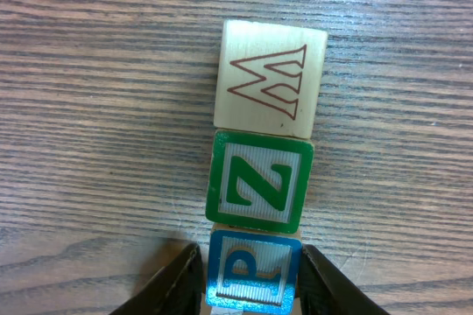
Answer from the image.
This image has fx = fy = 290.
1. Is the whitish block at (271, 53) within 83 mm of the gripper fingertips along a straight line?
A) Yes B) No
A
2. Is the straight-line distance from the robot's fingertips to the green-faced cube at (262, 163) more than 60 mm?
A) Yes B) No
B
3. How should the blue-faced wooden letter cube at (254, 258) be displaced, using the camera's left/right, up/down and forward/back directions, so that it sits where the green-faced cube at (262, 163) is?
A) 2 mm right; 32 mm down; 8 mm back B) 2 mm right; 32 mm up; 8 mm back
B
